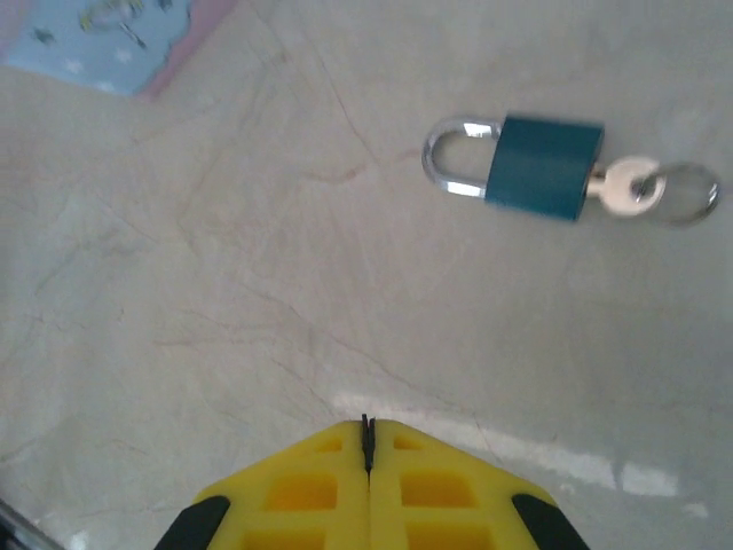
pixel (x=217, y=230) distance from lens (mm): 194
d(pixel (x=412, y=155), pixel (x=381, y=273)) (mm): 40
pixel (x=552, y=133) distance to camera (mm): 112
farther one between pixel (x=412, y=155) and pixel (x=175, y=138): pixel (x=175, y=138)
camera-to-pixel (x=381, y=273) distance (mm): 153
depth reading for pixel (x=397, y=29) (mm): 143
